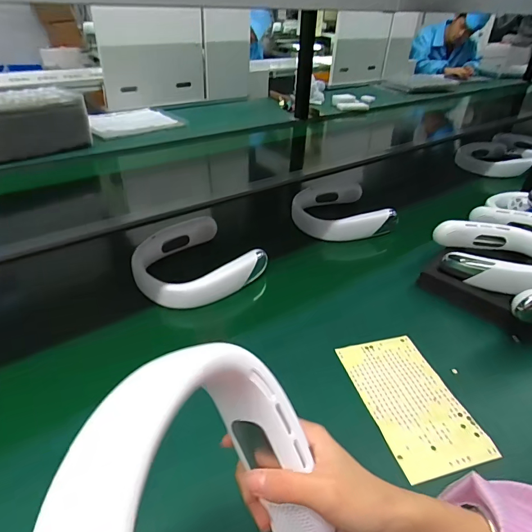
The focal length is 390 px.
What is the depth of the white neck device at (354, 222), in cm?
85.4
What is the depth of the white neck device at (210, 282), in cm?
67.5
